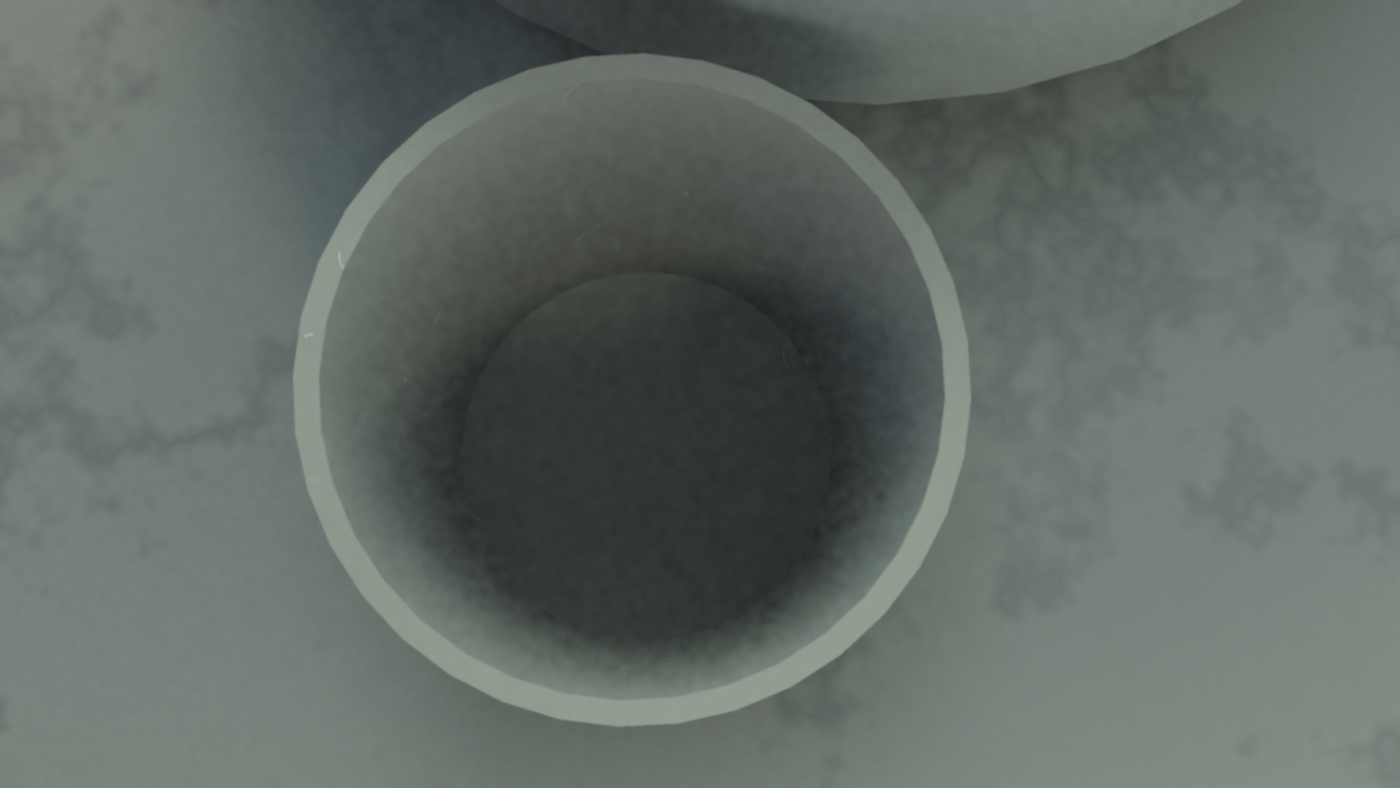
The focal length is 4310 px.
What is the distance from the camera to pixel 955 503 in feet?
1.879

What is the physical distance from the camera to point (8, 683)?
0.571m

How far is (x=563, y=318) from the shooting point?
0.572 metres

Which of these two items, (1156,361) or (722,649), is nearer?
(722,649)

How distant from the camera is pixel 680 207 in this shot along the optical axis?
21.48 inches

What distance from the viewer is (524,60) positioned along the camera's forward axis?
1.905 ft

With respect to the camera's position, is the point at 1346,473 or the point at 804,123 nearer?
the point at 804,123

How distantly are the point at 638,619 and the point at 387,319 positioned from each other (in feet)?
0.216

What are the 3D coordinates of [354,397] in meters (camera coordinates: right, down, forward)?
(-0.041, 0.000, 0.514)

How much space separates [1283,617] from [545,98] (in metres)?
0.132

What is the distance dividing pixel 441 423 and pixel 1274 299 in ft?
0.370

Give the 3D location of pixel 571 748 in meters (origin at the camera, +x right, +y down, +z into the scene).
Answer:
(-0.017, 0.047, 0.569)

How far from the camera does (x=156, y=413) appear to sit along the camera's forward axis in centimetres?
57.5

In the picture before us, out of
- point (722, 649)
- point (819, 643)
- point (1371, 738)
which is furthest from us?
point (1371, 738)

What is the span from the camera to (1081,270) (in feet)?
1.891

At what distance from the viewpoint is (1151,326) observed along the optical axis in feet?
1.888

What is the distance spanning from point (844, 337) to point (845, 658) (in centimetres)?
4.9

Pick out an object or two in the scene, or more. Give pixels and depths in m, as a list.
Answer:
- cup (631, 390): 0.571 m
